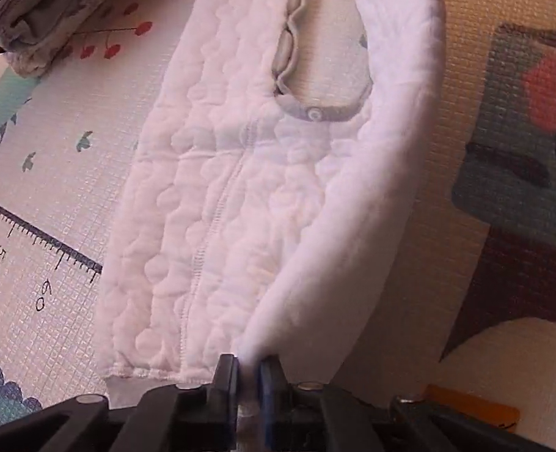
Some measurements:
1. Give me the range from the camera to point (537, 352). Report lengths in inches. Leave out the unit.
8
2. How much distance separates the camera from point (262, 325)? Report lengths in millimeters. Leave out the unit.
148
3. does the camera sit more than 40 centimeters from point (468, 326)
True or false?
false
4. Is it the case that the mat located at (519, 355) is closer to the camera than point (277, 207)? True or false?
true
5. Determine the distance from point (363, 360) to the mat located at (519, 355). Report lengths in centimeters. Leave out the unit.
9
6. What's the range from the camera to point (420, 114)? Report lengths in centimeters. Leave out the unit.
16
